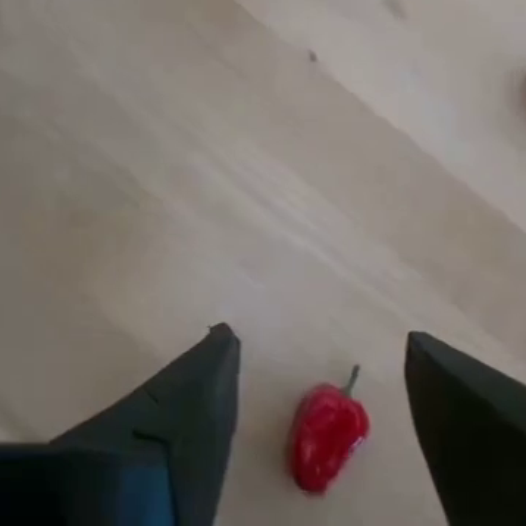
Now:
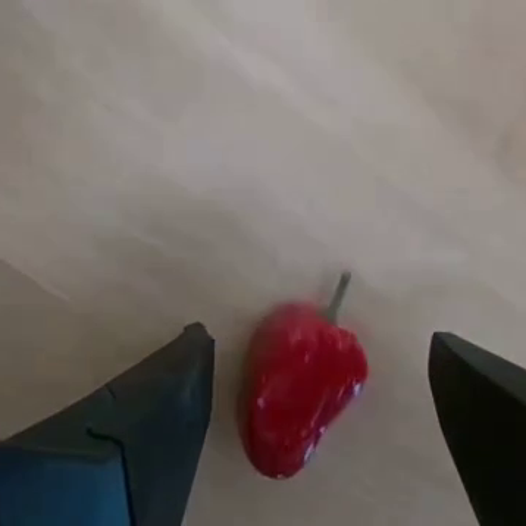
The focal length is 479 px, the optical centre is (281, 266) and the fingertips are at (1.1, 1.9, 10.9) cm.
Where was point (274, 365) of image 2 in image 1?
[309, 422]
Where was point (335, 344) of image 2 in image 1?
[349, 410]
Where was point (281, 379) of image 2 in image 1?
[315, 431]
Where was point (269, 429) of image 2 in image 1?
[306, 462]
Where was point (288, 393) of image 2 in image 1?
[319, 439]
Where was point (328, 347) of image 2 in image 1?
[344, 411]
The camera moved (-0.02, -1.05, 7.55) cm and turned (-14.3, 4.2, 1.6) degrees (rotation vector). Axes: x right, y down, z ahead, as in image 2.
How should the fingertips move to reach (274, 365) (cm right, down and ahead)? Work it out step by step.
Same point in image 1: (309, 422)
Lens distortion: small
With the camera's turn undone = (309, 422) rotated by (14.3, -4.2, -1.6) degrees = (276, 297)
Parallax in y = 297 - 365 = -68 px
Pixels from centre = 297 - 266 = 31 px
Depth = (focal length * move down - pixels from centre * move ahead) / parallax = (479 * (-1.05) - 31 * 7.55) / (-68) = (-502.95 - 234.05) / (-68) = -737 / (-68) = 10.8 cm
Right of the camera = (x - centre x) * depth / focal length = (274 - 281) * 10.8 / 479 = -0.2 cm
Down from the camera = (y - centre y) * depth / focal length = (365 - 266) * 10.8 / 479 = 2.2 cm
From the fingertips = (right, down, depth) - fingertips = (-0.2, 2.2, 10.8) - (1.1, 1.9, 10.9) = (-1.3, 0.3, -0.1) cm
Between the fingers? yes
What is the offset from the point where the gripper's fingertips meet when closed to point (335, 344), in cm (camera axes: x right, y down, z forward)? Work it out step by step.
Same point in image 1: (349, 410)
Lens distortion: small
With the camera's turn undone = (349, 410) rotated by (14.3, -4.2, -1.6) degrees = (313, 284)
Parallax in y = 284 - 344 = -60 px
Pixels from centre = 284 - 266 = 18 px
Depth = (focal length * move down - pixels from centre * move ahead) / parallax = (479 * (-1.05) - 18 * 7.55) / (-60) = (-502.95 - 135.9) / (-60) = -638.85 / (-60) = 10.6 cm
Right of the camera = (x - centre x) * depth / focal length = (335 - 281) * 10.6 / 479 = 1.2 cm
Down from the camera = (y - centre y) * depth / focal length = (344 - 266) * 10.6 / 479 = 1.7 cm
From the fingertips = (right, down, depth) - fingertips = (1.2, 1.7, 10.6) - (1.1, 1.9, 10.9) = (0.1, -0.2, -0.3) cm
Between the fingers? yes
